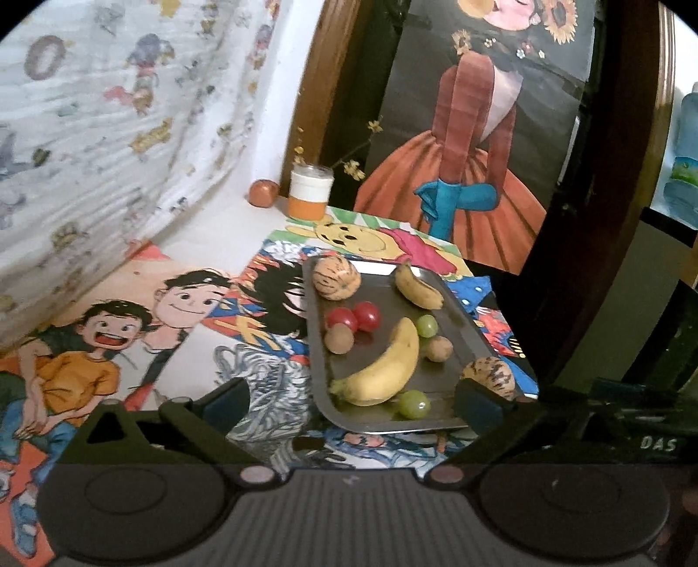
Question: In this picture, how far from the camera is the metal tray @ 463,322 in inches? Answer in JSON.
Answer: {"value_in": 15.3}

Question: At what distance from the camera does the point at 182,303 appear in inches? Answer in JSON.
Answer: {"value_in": 12.2}

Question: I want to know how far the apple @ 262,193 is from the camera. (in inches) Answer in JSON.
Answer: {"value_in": 24.8}

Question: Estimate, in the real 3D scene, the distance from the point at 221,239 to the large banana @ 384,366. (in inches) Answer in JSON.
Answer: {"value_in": 13.7}

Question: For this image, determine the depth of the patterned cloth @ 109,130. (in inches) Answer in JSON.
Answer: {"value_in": 7.7}

